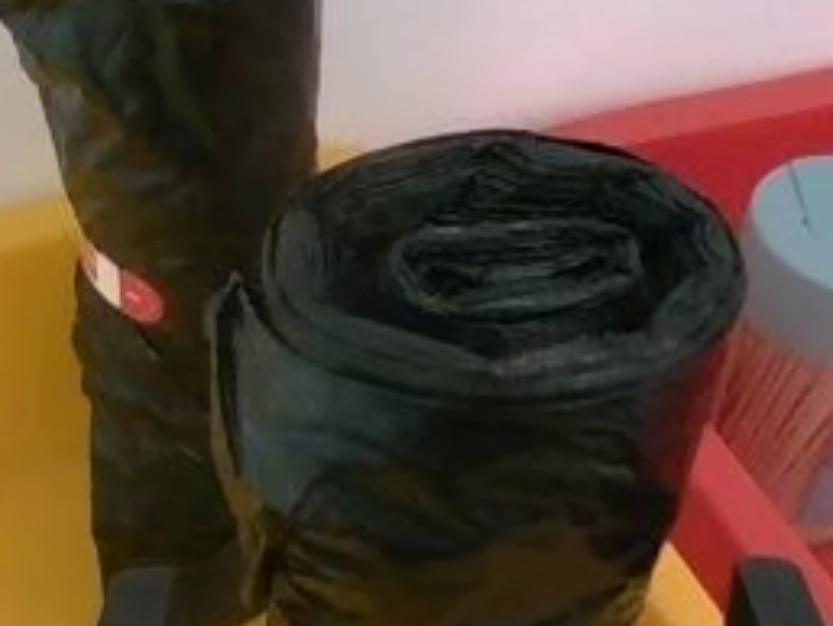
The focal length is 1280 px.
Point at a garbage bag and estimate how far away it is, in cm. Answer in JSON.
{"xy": [500, 364], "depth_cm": 11.5}
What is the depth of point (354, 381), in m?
0.116
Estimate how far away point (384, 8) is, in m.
0.275
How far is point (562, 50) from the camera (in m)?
0.301
